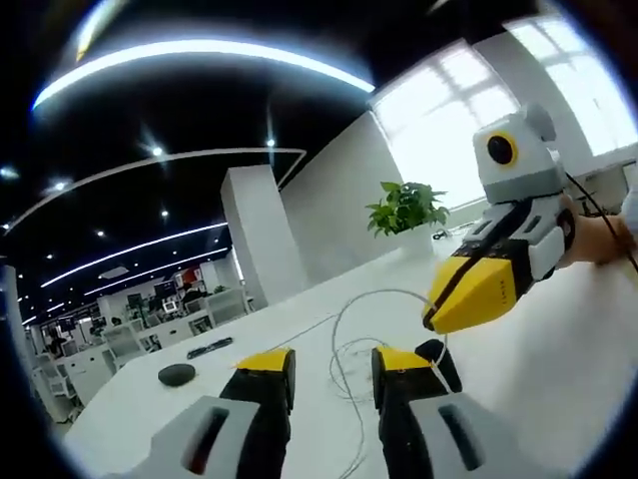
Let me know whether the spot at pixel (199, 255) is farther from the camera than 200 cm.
Yes
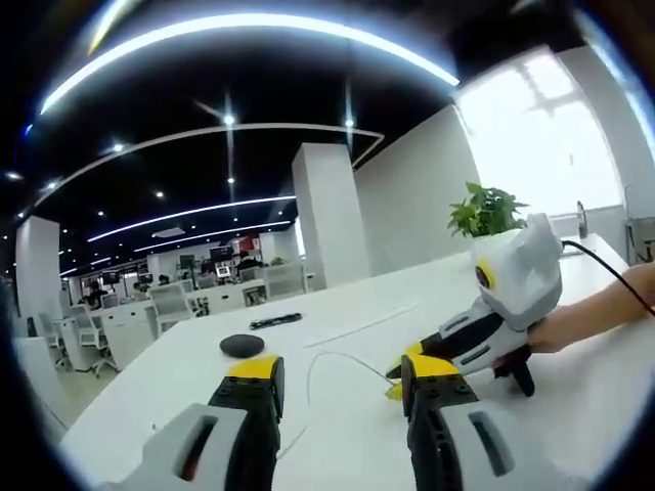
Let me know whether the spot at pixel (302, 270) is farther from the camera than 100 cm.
Yes
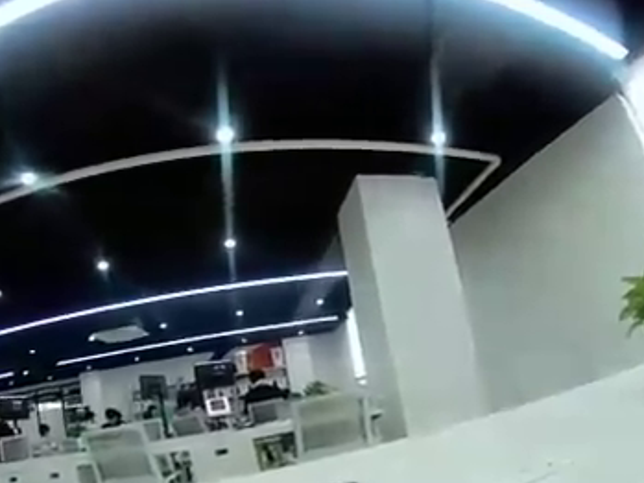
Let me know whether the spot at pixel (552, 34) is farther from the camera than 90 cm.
Yes
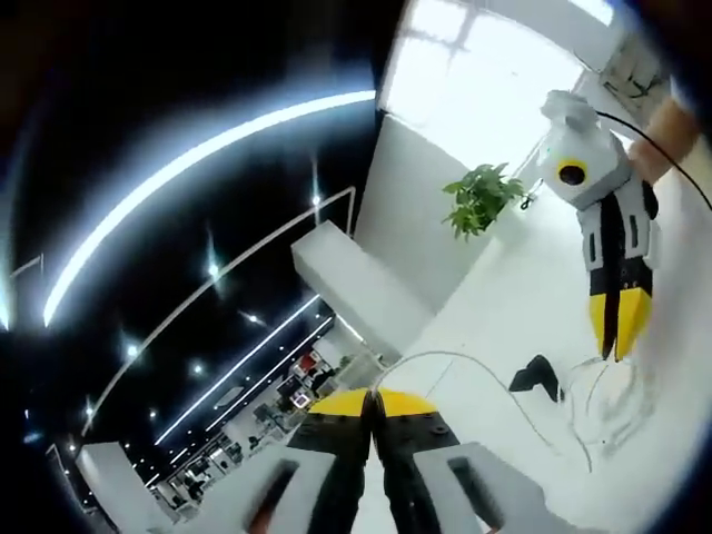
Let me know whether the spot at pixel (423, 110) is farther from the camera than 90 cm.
Yes
